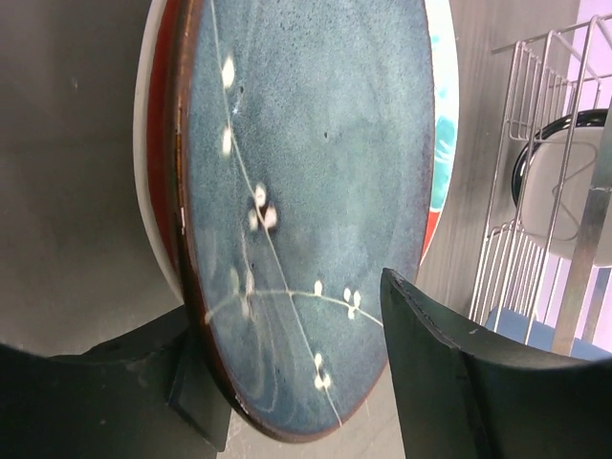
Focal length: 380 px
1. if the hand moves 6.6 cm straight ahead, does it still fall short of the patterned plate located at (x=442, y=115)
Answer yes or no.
Yes
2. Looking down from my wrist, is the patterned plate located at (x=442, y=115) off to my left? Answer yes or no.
No
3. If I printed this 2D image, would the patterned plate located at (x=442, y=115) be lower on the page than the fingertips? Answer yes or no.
No
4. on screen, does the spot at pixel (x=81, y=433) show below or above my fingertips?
Below
